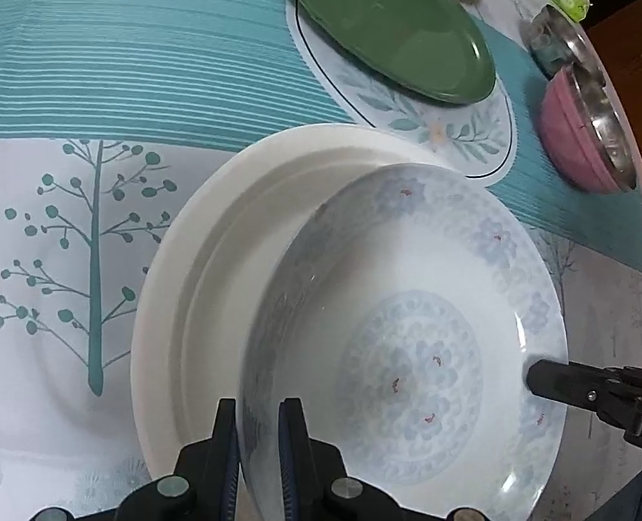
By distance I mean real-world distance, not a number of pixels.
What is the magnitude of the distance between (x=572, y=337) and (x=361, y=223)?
0.238m

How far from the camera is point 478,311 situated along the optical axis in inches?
7.02

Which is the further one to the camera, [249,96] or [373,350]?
[249,96]

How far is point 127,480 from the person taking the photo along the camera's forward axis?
121mm

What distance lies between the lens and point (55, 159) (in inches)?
5.35

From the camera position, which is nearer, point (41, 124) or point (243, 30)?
point (41, 124)

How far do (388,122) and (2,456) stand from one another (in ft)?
0.829

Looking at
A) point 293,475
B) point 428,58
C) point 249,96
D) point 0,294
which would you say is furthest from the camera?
point 428,58

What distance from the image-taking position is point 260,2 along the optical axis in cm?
20.5

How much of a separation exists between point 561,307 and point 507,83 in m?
0.199

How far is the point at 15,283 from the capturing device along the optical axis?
0.119 m

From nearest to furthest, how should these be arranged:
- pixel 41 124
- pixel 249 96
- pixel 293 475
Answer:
1. pixel 293 475
2. pixel 41 124
3. pixel 249 96

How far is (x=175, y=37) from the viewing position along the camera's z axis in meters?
0.174

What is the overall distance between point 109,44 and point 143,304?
5.45 inches

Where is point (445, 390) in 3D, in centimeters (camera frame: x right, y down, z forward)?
(5.6, 5.4, 16.0)

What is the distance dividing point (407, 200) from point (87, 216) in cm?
12.8

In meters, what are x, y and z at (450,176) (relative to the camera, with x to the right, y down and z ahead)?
(0.054, -0.036, 0.157)

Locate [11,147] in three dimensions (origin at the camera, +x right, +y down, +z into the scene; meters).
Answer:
(-0.129, -0.055, 0.128)

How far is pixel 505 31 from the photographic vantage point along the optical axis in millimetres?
352

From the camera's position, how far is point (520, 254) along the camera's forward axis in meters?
0.178

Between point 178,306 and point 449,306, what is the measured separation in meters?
0.115

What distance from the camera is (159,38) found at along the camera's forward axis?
6.70 inches
